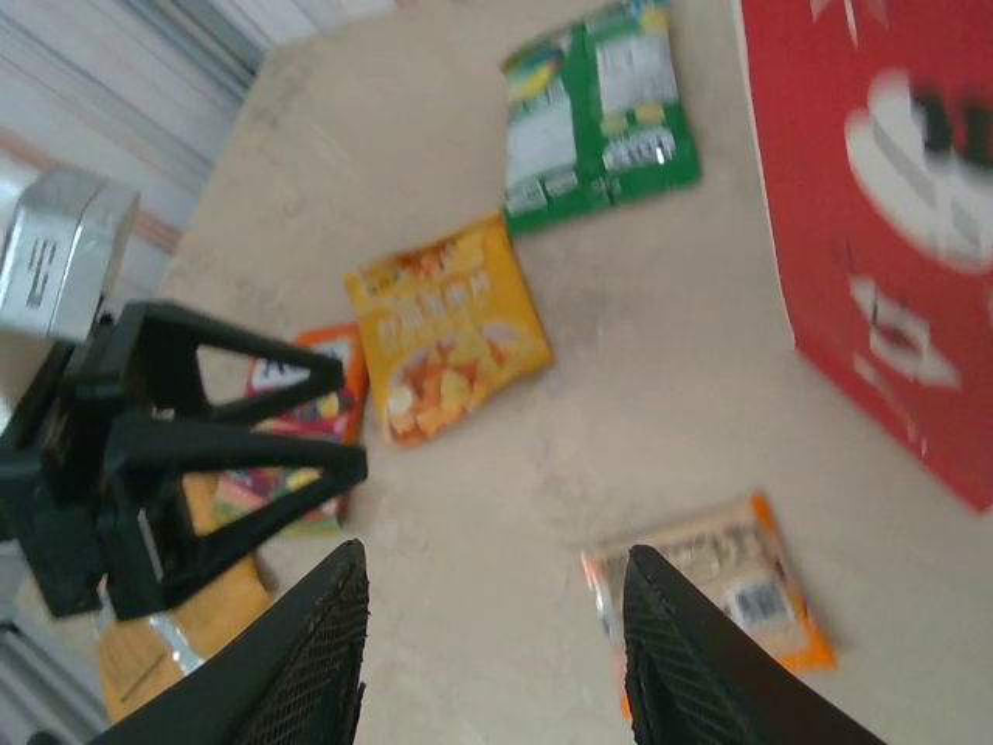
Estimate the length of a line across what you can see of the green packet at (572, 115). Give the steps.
Physical size ~ 12.2 cm
Edges: (509, 128), (677, 96)
Size in pixels = sqrt((677 - 509)**2 + (128 - 96)**2) = 171 px
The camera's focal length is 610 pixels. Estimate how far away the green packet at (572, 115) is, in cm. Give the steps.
Distance = focal length * physical size / size in pixels = 610 * 12.2 / 171 = 43.5 cm
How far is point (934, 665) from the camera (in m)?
0.24
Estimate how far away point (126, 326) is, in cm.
22.8
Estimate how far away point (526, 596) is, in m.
0.34
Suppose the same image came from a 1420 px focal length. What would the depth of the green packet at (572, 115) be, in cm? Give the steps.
Distance = focal length * physical size / size in pixels = 1420 * 12.2 / 171 = 101.3 cm
